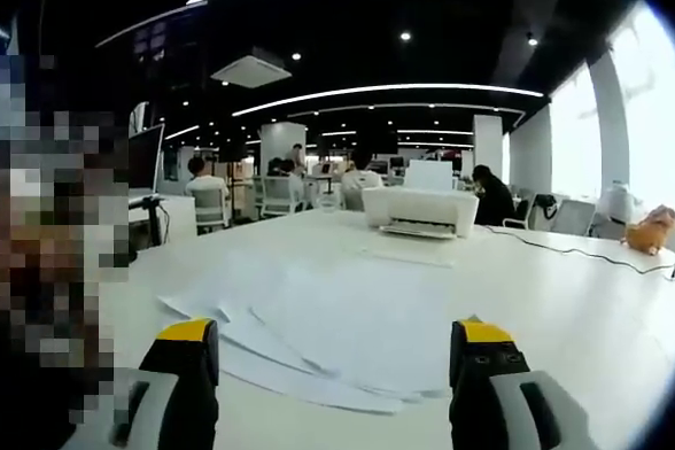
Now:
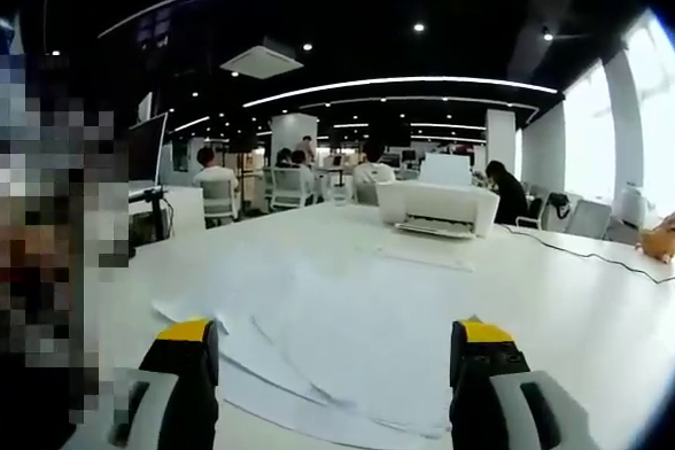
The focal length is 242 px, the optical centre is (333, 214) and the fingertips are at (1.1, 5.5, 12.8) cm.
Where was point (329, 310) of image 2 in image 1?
[319, 301]
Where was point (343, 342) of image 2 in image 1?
[332, 326]
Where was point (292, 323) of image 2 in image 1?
[285, 312]
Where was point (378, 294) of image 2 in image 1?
[363, 288]
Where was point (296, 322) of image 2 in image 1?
[289, 311]
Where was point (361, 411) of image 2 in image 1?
[347, 380]
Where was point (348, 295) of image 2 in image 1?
[335, 289]
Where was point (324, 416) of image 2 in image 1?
[315, 383]
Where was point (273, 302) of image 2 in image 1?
[268, 295]
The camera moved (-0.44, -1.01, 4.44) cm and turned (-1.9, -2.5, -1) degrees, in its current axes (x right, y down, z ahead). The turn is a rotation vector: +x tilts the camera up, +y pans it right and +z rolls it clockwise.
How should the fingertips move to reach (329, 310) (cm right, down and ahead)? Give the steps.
In image 1: (319, 301)
Lens distortion: too large to triangulate
Estimated depth ≈ 32.0 cm
Right of the camera ≈ -0.5 cm
Down from the camera ≈ 13.4 cm
From the fingertips = (right, down, depth) - fingertips = (-0.5, 13.4, 32.0) - (1.1, 5.5, 12.8) = (-1.6, 7.9, 19.2) cm
Between the fingers? no
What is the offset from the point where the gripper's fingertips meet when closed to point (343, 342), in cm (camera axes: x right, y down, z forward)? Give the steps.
In image 1: (332, 326)
Lens distortion: too large to triangulate
Estimated depth ≈ 25.2 cm
Right of the camera ≈ 1.2 cm
Down from the camera ≈ 14.8 cm
From the fingertips = (right, down, depth) - fingertips = (1.2, 14.8, 25.2) - (1.1, 5.5, 12.8) = (0.1, 9.3, 12.4) cm
Between the fingers? no
